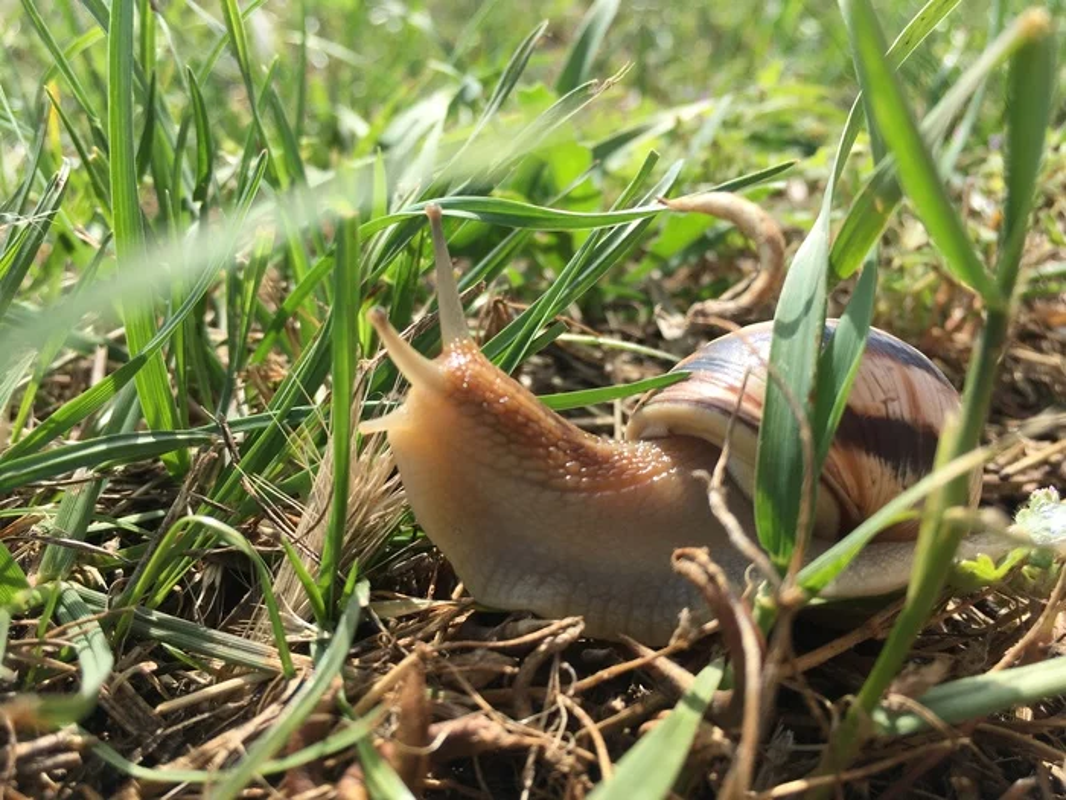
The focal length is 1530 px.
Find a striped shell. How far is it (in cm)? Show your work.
Pixel: (862, 433)
Edge pixels: (649, 396), (978, 485)
Apparent size = √((978 − 649)² + (485 − 396)²) = 341 px
True size ≈ 3.5 cm
Depth = focal length × true size / apparent size = 1530 × 3.5 / 341 = 15.7 cm
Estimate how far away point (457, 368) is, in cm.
15.5
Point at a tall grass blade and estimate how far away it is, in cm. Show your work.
Pixel: (343, 393)
Edge pixels: (331, 607), (349, 217)
Apparent size = √((349 − 331)² + (607 − 217)²) = 390 px
True size ≈ 3.5 cm
Depth = focal length × true size / apparent size = 1530 × 3.5 / 390 = 13.7 cm
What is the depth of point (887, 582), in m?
0.148
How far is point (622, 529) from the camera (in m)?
0.160
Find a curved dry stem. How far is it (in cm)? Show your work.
Pixel: (763, 243)
Edge pixels: (728, 192), (748, 316)
Apparent size = √((748 − 728)² + (316 − 192)²) = 126 px
True size ≈ 1.4 cm
Depth = focal length × true size / apparent size = 1530 × 1.4 / 126 = 17.0 cm
